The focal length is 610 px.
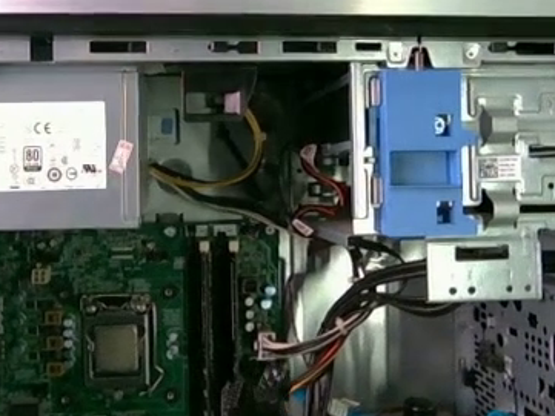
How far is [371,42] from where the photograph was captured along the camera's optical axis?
0.987ft

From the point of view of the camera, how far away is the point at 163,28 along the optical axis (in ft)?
0.909

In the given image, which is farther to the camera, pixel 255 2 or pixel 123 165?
pixel 255 2

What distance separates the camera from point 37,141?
283 millimetres

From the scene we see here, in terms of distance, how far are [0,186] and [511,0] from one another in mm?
406

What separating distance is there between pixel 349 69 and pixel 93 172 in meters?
0.136

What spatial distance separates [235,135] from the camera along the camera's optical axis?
45.1cm

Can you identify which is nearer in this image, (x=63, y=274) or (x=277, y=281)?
(x=63, y=274)

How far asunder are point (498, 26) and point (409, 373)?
28.4 cm

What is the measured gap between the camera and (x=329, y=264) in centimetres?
47.3

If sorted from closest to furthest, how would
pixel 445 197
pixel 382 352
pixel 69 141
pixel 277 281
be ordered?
pixel 69 141 < pixel 445 197 < pixel 277 281 < pixel 382 352

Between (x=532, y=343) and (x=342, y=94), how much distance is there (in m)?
0.207

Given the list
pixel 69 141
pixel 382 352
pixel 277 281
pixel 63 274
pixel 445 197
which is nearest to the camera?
pixel 69 141

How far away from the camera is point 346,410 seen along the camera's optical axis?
42.3cm

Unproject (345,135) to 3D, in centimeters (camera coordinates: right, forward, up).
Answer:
(3.7, 34.2, 4.0)

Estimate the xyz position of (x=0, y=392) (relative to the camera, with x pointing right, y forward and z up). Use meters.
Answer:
(-0.196, 0.420, -0.131)

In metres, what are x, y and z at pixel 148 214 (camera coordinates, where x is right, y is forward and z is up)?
(-0.095, 0.443, -0.004)

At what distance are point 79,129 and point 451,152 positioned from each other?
18.3 centimetres

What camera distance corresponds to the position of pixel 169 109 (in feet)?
1.452

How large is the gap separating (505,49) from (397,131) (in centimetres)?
7.0

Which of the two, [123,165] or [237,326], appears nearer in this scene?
[123,165]

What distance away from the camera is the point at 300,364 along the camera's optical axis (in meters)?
0.447

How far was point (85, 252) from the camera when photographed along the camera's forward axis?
426mm
